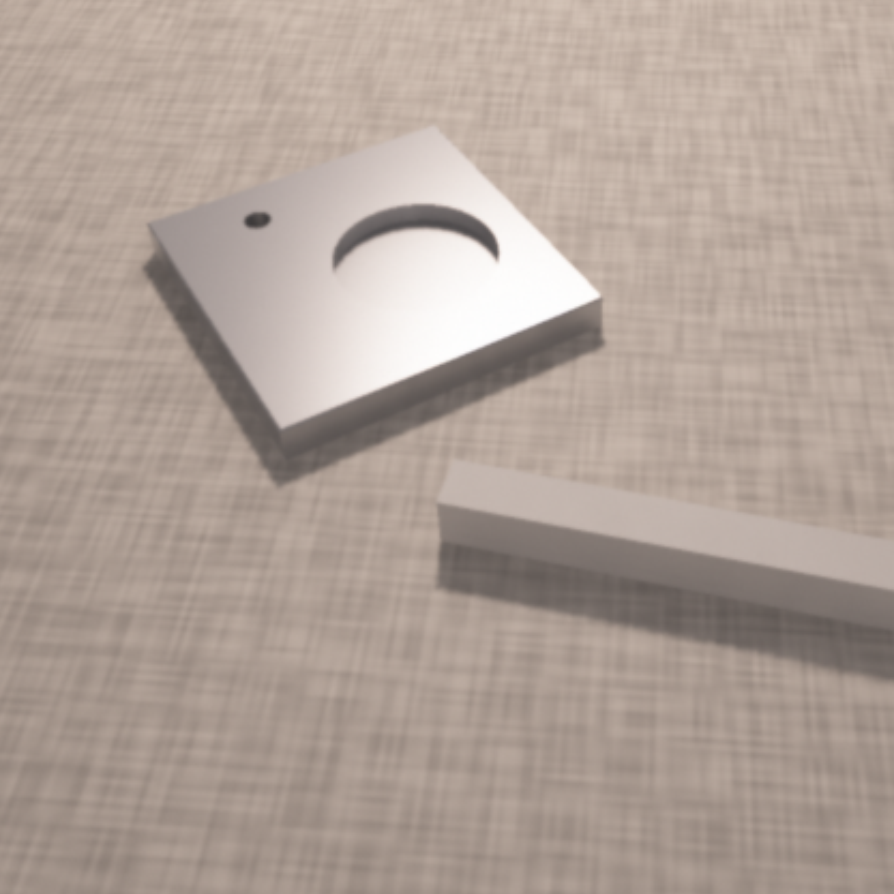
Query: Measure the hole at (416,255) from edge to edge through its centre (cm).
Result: 4.0 cm
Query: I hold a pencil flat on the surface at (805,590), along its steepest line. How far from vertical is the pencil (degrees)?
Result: 0°
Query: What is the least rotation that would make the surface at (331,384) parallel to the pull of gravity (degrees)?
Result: 90°
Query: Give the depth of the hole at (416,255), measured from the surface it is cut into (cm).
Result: 0.5 cm
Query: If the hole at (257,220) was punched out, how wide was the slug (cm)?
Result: 0.7 cm
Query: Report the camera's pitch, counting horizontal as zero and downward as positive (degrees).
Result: 48°
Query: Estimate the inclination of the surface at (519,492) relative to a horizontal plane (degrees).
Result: 0°
